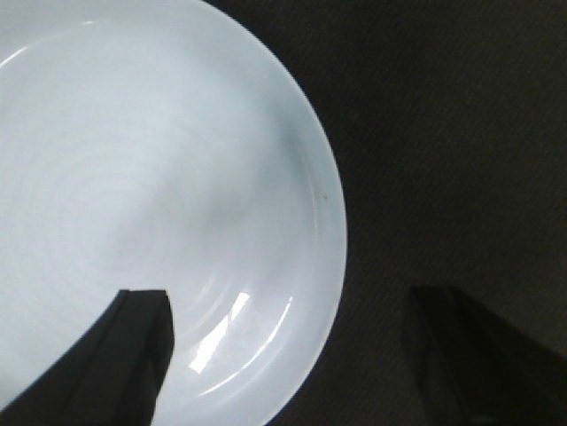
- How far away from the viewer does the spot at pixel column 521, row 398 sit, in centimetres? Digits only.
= 6.5
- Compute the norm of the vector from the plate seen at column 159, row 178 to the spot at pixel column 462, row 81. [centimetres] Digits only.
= 12.2
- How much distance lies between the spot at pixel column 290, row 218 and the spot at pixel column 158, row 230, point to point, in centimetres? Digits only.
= 5.2
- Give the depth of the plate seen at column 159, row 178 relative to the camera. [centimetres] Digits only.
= 17.1
